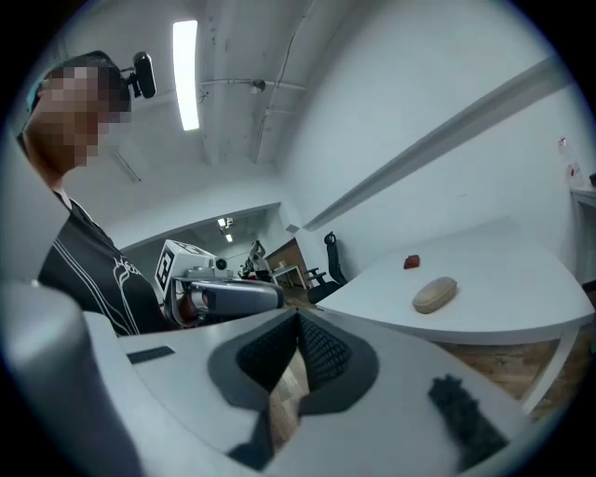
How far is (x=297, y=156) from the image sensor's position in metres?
1.929

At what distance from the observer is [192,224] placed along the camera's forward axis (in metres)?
1.992

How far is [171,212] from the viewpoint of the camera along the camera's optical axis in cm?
186.1

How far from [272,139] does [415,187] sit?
220.3 cm

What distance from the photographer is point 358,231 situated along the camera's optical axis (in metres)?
1.567

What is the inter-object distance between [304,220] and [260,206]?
2.680 ft

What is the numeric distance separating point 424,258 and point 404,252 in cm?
30.6

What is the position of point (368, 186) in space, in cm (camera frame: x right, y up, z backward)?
(69.3, 50.7, -128.1)

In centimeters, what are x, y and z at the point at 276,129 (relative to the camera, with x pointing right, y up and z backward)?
(-36.0, 170.7, -188.1)

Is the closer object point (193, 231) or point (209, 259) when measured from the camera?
point (209, 259)

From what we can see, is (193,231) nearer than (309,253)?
No

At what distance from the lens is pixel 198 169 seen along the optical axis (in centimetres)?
209.3

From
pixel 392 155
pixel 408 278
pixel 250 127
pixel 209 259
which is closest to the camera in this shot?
pixel 209 259

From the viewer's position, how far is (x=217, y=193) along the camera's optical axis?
7.058 ft

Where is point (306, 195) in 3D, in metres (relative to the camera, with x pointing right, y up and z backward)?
(0.117, 0.628, -2.040)

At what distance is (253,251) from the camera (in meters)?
3.491

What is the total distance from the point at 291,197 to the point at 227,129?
1.548 metres

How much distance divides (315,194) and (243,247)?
3986 millimetres

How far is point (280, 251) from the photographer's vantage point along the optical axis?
4167 mm

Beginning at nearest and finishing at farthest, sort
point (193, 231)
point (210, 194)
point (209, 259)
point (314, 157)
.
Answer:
point (209, 259) → point (314, 157) → point (210, 194) → point (193, 231)

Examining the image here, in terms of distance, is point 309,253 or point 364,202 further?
point 309,253

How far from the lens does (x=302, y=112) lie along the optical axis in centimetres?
150.5

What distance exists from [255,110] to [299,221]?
75.62 inches
